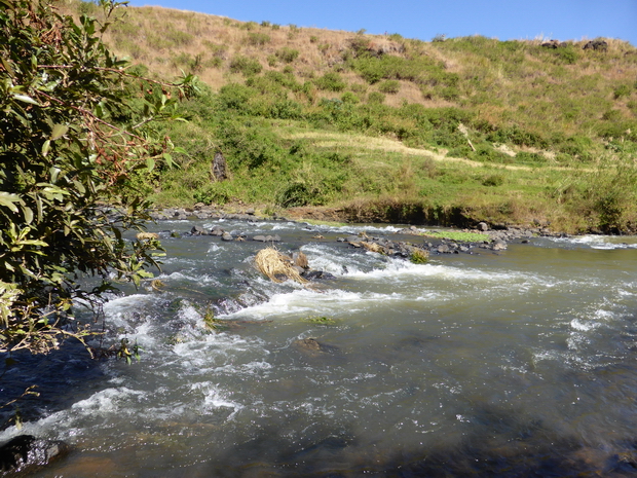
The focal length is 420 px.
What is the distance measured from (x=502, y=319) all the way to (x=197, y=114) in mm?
35401

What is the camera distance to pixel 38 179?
2.73 m

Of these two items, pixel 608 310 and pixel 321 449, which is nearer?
pixel 321 449

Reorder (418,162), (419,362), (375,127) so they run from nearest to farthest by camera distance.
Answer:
(419,362) < (418,162) < (375,127)

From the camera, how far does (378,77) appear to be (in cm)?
5347

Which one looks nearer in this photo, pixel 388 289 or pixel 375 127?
pixel 388 289

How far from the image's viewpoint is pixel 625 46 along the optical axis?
62.2 metres

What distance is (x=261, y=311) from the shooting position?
8359 millimetres

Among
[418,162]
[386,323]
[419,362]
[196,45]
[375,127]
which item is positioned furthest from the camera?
[196,45]

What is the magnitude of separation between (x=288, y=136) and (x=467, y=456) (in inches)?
1328

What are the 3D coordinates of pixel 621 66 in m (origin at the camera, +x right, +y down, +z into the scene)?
(42.37, -24.17, 59.16)

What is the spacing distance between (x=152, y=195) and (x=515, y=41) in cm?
6382

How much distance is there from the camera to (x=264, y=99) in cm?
4425

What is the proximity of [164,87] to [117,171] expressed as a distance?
0.68 metres

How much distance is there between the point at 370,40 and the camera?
60688 mm

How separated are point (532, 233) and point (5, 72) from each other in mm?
21775

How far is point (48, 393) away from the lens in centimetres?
484

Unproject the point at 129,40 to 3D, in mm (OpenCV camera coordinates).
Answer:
(-22929, -24116, 51375)

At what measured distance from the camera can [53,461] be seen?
371 centimetres

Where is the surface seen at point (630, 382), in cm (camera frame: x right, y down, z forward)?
(409, 189, 554)

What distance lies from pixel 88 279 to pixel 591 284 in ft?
40.5

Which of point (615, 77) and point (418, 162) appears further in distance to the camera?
point (615, 77)

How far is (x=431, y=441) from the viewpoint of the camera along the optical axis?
13.9ft
